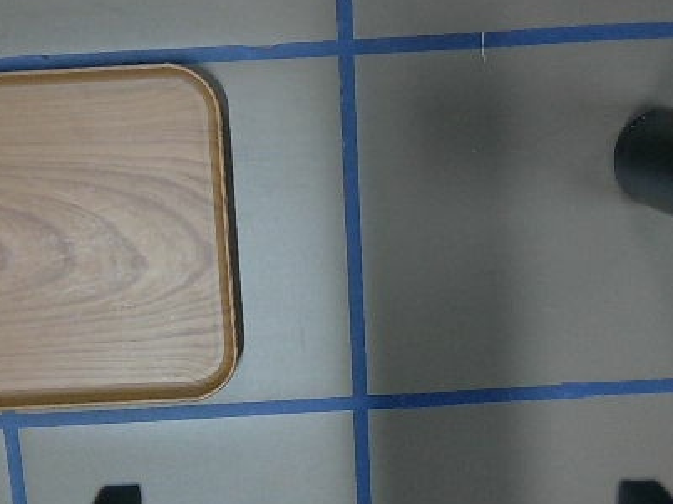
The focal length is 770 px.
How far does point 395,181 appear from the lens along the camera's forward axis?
0.509 m

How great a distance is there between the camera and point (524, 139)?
50.6 centimetres

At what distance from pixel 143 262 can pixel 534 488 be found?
31.6 cm

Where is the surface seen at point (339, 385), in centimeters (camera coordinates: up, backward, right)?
(-9.2, -53.8, 0.2)

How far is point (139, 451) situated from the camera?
544 millimetres

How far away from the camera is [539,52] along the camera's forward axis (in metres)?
0.494

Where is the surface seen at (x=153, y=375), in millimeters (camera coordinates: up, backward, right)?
(-85, -531, -125)

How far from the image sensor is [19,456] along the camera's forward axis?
542mm

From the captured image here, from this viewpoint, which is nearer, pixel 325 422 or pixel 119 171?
pixel 119 171

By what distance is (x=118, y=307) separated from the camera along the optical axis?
1.706ft

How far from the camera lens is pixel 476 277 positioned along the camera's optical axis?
525 millimetres

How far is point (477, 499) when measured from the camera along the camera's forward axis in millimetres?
560

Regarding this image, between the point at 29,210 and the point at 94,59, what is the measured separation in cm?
10.8

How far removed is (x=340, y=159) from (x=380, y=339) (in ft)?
0.412

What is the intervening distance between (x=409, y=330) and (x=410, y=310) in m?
0.014

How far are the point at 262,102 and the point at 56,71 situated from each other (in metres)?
0.131

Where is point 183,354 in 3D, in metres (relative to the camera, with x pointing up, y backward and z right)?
(-0.069, -0.528, -0.104)

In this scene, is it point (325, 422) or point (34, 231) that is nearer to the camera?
point (34, 231)

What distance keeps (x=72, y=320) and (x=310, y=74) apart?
0.752ft

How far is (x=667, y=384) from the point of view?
545 mm

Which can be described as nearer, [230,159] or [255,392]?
[230,159]
